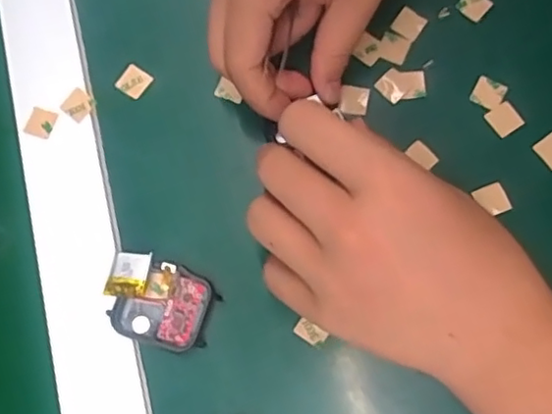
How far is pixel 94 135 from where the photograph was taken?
32.7 centimetres

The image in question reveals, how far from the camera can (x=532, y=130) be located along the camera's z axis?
30.5 centimetres

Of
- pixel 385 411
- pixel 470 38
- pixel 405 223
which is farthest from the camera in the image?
pixel 470 38

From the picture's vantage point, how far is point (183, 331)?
29.1 centimetres

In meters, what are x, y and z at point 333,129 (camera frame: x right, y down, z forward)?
(0.023, -0.030, 0.237)

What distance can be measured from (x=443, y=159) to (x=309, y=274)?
0.11 meters

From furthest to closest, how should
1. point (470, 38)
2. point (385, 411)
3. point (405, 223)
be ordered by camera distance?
point (470, 38), point (385, 411), point (405, 223)

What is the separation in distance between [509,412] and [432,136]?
0.453 feet

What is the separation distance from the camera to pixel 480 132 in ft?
1.01

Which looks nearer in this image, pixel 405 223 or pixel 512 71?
pixel 405 223

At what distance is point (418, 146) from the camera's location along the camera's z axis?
309mm

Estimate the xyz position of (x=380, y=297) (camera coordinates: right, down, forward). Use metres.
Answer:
(0.041, 0.035, 0.233)

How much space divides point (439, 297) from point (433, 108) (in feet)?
0.40

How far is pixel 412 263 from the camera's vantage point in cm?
22.9

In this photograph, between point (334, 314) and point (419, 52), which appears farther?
point (419, 52)

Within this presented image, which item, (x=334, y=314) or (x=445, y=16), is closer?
(x=334, y=314)

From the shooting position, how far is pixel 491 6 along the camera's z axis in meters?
0.32

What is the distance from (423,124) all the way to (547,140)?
0.211 ft

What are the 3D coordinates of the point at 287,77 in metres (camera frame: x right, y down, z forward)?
(0.006, -0.065, 0.302)

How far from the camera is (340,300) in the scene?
9.38 inches

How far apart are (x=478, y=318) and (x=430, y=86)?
0.449ft

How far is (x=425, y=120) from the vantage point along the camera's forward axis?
311mm

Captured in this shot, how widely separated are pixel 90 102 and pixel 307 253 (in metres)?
0.16
